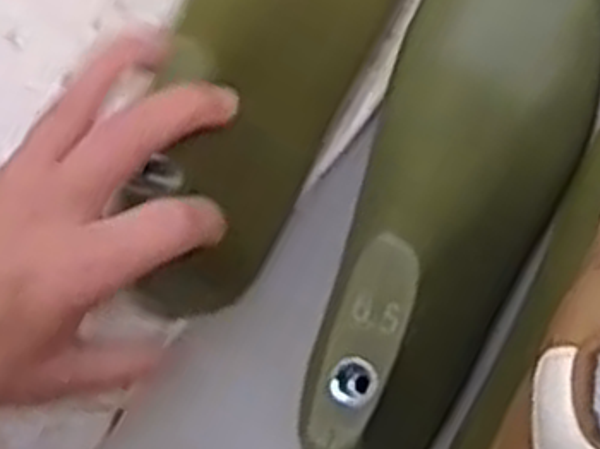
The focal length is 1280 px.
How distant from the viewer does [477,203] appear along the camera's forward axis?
0.46 m

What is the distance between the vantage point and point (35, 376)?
0.44 metres

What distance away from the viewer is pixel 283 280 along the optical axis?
52.0 centimetres

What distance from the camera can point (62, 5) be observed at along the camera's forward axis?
0.56m

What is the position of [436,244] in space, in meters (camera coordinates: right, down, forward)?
(0.046, 0.007, 0.433)

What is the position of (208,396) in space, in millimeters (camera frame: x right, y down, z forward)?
(-36, 69, 520)

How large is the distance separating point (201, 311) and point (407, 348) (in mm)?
113

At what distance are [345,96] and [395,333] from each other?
0.12m

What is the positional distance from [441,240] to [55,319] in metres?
0.13

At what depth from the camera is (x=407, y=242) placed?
42.8cm

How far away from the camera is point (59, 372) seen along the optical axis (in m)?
0.45

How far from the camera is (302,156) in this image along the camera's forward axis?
0.51 metres

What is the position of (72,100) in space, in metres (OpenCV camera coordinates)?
(-0.076, -0.042, 0.443)

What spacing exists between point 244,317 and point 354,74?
0.11 meters

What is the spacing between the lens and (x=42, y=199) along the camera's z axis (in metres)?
0.43

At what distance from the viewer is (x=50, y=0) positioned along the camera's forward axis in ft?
1.84

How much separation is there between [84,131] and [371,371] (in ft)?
0.41

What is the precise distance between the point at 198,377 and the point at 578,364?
0.667 ft
